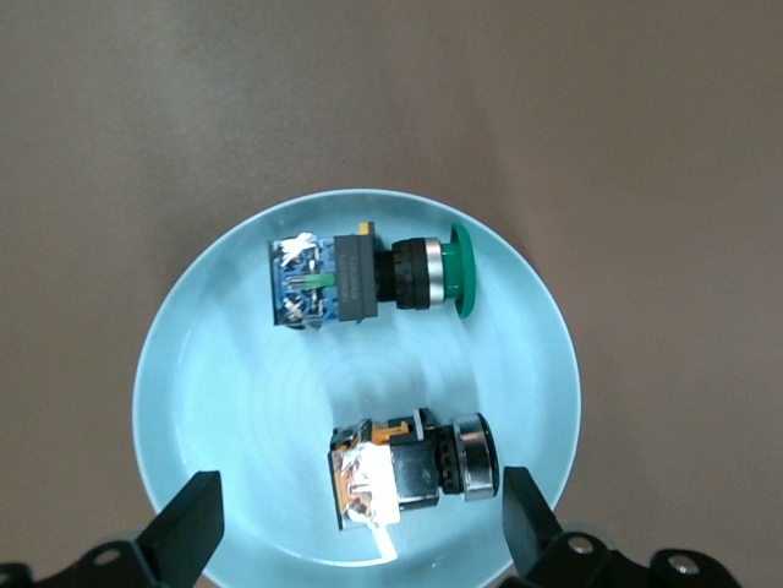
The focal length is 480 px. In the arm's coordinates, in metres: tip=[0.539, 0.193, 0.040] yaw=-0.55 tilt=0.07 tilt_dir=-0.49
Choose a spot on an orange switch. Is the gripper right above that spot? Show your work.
Orange switch: at (409, 473)
Spot straight below the gripper: (365, 454)
Offset right in the picture ~ 0.016 m
Offset up in the picture ~ -0.008 m
Picture right, in the arm's axes = (cos(yaw), sin(yaw)) = (cos(-0.55), sin(-0.55)) = (0.853, -0.523)
Picture up, in the arm's axes = (-sin(yaw), cos(yaw)) = (0.523, 0.853)
Move = offset right * picture right + offset up * picture up = 0.016 * (0.853, -0.523) + (-0.008) * (0.523, 0.853) = (0.009, -0.015) m
Target = tip + move = (0.539, 0.193) + (0.009, -0.015) = (0.548, 0.178) m
Distance to move = sqrt(0.009**2 + (-0.015)**2) = 0.017 m
Lined up (within 0.02 m)? 0.017 < 0.02, so yes
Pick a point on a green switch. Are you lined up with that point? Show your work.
Green switch: at (367, 278)
Spot straight below the gripper: (365, 454)
Offset right in the picture ~ 0.003 m
Offset up in the picture ~ 0.068 m
Picture right, in the arm's axes = (cos(yaw), sin(yaw)) = (cos(-0.55), sin(-0.55)) = (0.853, -0.523)
Picture up, in the arm's axes = (-sin(yaw), cos(yaw)) = (0.523, 0.853)
Move = offset right * picture right + offset up * picture up = 0.003 * (0.853, -0.523) + 0.068 * (0.523, 0.853) = (0.038, 0.056) m
Target = tip + move = (0.539, 0.193) + (0.038, 0.056) = (0.577, 0.249) m
Distance to move = sqrt(0.038**2 + 0.056**2) = 0.068 m
Lined up (within 0.02 m)? 0.068 >= 0.02, so no
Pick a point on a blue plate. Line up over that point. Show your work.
Blue plate: at (184, 404)
Spot straight below the gripper: (365, 454)
Offset right in the picture ~ -0.078 m
Offset up in the picture ~ 0.016 m
Picture right, in the arm's axes = (cos(yaw), sin(yaw)) = (cos(-0.55), sin(-0.55)) = (0.853, -0.523)
Picture up, in the arm's axes = (-sin(yaw), cos(yaw)) = (0.523, 0.853)
Move = offset right * picture right + offset up * picture up = -0.078 * (0.853, -0.523) + 0.016 * (0.523, 0.853) = (-0.058, 0.054) m
Target = tip + move = (0.539, 0.193) + (-0.058, 0.054) = (0.481, 0.247) m
Distance to move = sqrt((-0.058)**2 + 0.054**2) = 0.079 m
Already lined up (within 0.02 m)? 0.079 >= 0.02, so no
